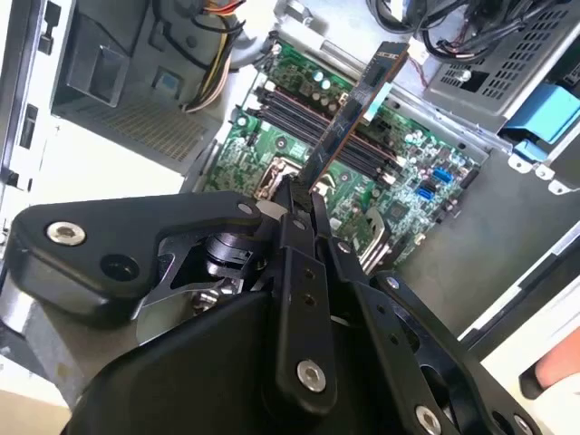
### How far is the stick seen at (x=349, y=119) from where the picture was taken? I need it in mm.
The stick seen at (x=349, y=119) appears at a camera distance of 155 mm.

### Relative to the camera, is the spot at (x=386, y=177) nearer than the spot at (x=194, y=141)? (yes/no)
No.

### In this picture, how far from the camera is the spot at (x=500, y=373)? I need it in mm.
From where the picture was taken, the spot at (x=500, y=373) is about 557 mm away.

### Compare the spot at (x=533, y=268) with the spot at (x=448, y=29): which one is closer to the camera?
When the spot at (x=533, y=268) and the spot at (x=448, y=29) are compared by distance to the camera, the closer is the spot at (x=533, y=268).

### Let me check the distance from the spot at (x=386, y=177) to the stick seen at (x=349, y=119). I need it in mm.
Taking depth into account, the spot at (x=386, y=177) and the stick seen at (x=349, y=119) are 214 mm apart.

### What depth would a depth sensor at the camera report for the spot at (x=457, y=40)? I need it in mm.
The photo places the spot at (x=457, y=40) at a depth of 312 mm.

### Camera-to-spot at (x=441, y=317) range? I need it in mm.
The spot at (x=441, y=317) appears at a camera distance of 333 mm.

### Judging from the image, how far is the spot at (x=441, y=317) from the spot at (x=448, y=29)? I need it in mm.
The spot at (x=441, y=317) and the spot at (x=448, y=29) are 258 mm apart.

